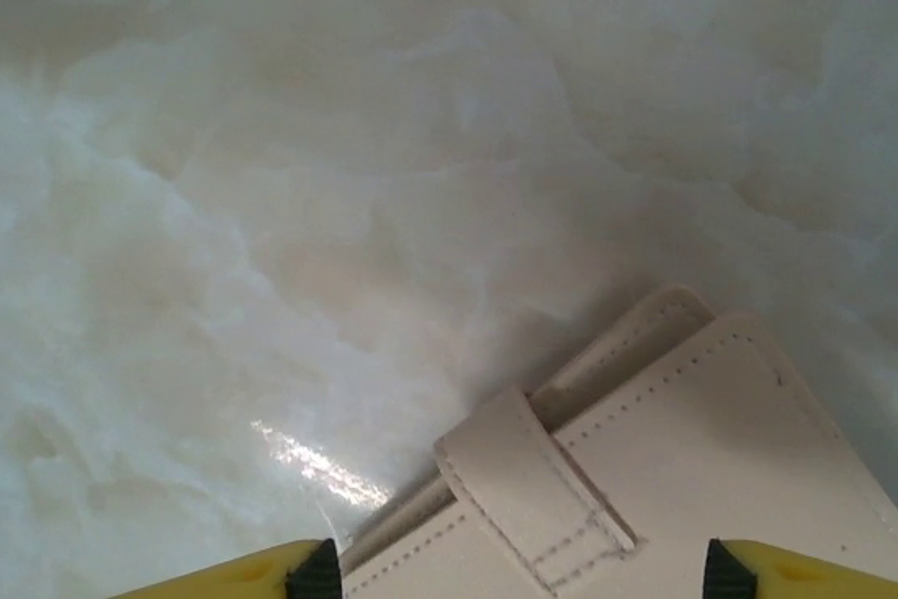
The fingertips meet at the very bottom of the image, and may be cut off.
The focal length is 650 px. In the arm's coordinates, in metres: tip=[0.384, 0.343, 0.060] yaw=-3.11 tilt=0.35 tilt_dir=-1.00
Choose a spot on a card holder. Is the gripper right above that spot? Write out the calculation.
Card holder: pixel (682, 485)
Spot straight below the gripper: (550, 489)
Error right in the picture: about 0.024 m
Error up in the picture: about 0.001 m
Picture right, in the arm's axes = (cos(yaw), sin(yaw)) = (cos(-3.11), sin(-3.11)) = (-1.000, -0.032)
Picture up, in the arm's axes = (-sin(yaw), cos(yaw)) = (0.032, -1.000)
Move = error right * picture right + error up * picture up = 0.024 * (-1.000, -0.032) + 0.001 * (0.032, -1.000) = (-0.024, -0.002) m
Goal = tip + move = (0.384, 0.343) + (-0.024, -0.002) = (0.360, 0.341) m
Length of the move = sqrt((-0.024)^2 + (-0.002)^2) = 0.024 m
Lined up (within 0.02 m)? 0.024 >= 0.02, so no
